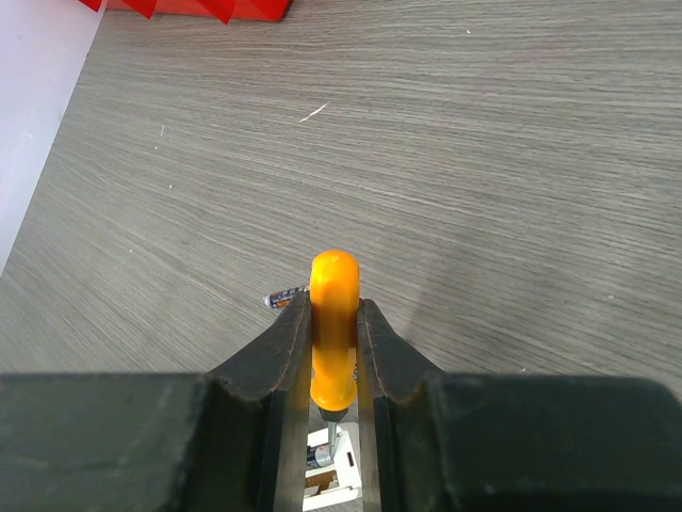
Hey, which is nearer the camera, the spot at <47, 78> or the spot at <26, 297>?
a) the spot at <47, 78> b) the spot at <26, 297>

b) the spot at <26, 297>

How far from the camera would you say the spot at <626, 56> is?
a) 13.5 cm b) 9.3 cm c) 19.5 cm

c) 19.5 cm

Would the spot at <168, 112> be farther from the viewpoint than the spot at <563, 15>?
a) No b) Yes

b) Yes

